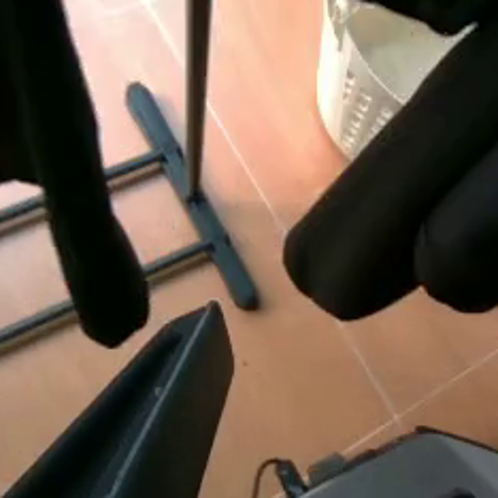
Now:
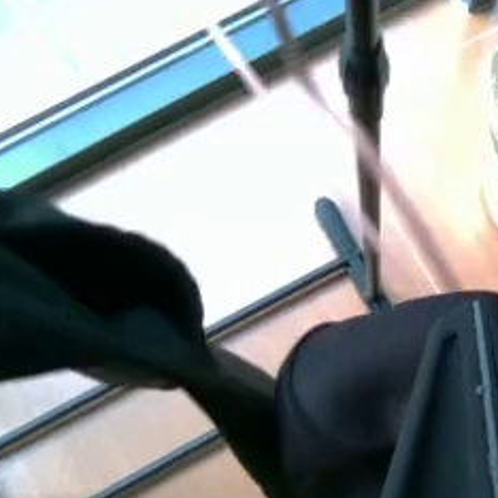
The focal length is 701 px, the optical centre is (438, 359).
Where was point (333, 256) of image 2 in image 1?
[145, 149]
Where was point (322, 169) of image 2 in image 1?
[134, 54]
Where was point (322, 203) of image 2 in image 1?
[134, 88]
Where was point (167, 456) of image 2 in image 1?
out of view
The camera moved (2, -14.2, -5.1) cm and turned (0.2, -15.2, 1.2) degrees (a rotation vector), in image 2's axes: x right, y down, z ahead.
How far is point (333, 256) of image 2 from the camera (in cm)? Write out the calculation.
Same point in image 1: (145, 149)
Lens distortion: small
Without the rotation = (145, 149) rotated by (-0.2, 15.2, -1.2) degrees = (342, 170)
Parallax in y = 170 - 256 = -86 px
Pixels from centre = 170 - 359 = -189 px
Depth = (focal length * move down - pixels from centre * move ahead) / parallax = (701 * (-14.2) - (-189) * (-5.1)) / (-86) = (-9954.2 - 963.9) / (-86) = -10918.1 / (-86) = 127.0 cm
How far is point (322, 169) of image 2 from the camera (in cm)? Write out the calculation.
Same point in image 1: (134, 54)
Lens distortion: small
Without the rotation = (134, 54) rotated by (-0.2, 15.2, -1.2) degrees = (331, 83)
Parallax in y = 83 - 169 = -86 px
Pixels from centre = 83 - 359 = -276 px
Depth = (focal length * move down - pixels from centre * move ahead) / parallax = (701 * (-14.2) - (-276) * (-5.1)) / (-86) = (-9954.2 - 1407.6) / (-86) = -11361.8 / (-86) = 132.1 cm
